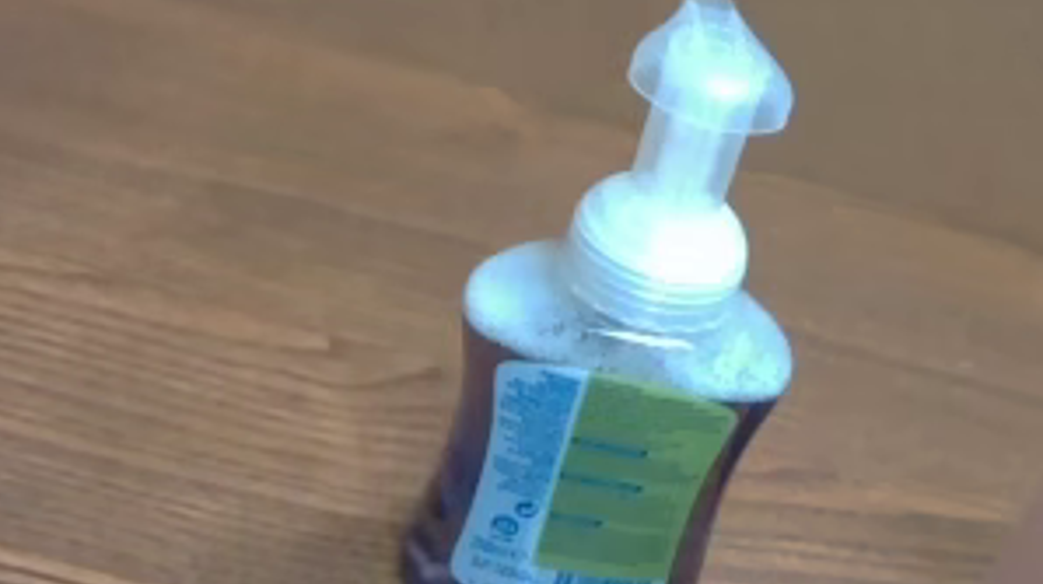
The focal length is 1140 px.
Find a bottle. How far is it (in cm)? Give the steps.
Position in the image: (621, 344)
Opposite edges: (487, 263), (781, 387)
Size in the image = √((781 − 487)² + (387 − 263)²) = 319 px
Real size ≈ 7.5 cm
Depth = focal length × real size / size in the image = 1140 × 7.5 / 319 = 26.8 cm
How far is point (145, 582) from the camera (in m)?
0.289
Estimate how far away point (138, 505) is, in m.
0.309
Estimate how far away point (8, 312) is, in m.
0.356
